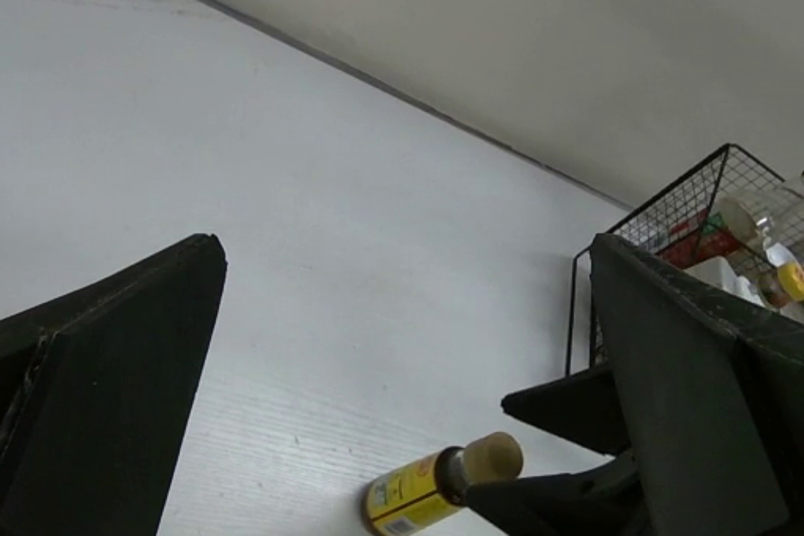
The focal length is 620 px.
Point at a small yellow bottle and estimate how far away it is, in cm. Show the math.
Position in the image: (423, 492)
Opposite edges: (429, 456), (454, 512)
Apparent size = √((454 - 429)² + (512 - 456)²) = 61 px
True size ≈ 3.6 cm
Distance from the camera = focal length × true size / apparent size = 620 × 3.6 / 61 = 36.6 cm
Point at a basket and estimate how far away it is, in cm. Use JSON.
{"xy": [669, 226], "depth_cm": 66.5}
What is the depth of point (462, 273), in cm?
63.5
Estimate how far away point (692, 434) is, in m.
0.094
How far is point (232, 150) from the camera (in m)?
0.570
